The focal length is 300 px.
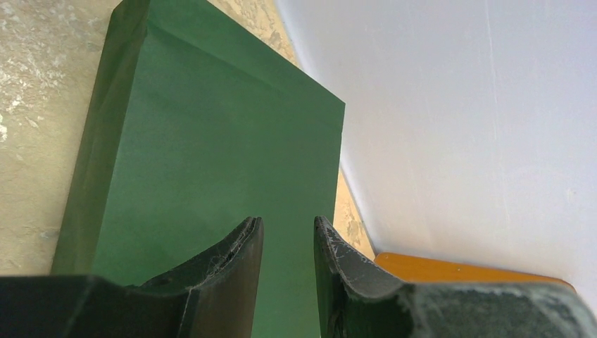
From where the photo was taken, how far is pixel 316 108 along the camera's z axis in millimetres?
322

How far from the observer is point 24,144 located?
205 mm

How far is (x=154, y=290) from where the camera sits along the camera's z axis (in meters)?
0.064

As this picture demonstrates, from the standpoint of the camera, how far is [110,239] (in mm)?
171

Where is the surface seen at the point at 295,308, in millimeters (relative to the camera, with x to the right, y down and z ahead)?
(-7, 129, 287)

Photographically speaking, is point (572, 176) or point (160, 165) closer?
point (160, 165)

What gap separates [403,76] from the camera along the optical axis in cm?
39.9

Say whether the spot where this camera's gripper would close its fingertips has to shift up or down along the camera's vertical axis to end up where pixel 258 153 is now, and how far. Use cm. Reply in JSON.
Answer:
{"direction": "up", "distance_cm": 3.9}

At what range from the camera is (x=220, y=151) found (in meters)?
0.226

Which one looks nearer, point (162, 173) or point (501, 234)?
point (162, 173)

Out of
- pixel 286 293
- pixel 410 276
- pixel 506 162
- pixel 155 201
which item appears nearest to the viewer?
pixel 155 201

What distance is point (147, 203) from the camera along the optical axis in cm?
18.6

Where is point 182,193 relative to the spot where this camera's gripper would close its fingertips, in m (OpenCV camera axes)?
(-0.073, -0.009, 0.055)

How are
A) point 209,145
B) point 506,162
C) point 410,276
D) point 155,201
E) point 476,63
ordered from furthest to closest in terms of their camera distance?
1. point 410,276
2. point 506,162
3. point 476,63
4. point 209,145
5. point 155,201

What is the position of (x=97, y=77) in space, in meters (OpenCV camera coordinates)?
(-0.159, -0.073, 0.232)

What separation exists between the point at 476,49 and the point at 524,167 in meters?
0.166

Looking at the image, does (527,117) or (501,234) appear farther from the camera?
(501,234)

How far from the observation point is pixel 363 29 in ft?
1.278

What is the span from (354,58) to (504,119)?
205mm

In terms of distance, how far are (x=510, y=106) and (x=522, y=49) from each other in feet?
0.214

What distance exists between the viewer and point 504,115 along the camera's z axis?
0.362 meters

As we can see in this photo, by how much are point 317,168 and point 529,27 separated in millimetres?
256

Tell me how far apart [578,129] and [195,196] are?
40.2 cm

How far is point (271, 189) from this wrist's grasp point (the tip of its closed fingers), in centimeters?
12.0

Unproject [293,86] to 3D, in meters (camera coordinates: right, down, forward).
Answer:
(-0.009, -0.083, 0.293)

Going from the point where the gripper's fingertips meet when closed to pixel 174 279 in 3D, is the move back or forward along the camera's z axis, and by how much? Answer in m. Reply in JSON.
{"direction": "back", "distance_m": 0.076}

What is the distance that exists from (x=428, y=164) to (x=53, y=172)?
44.3cm
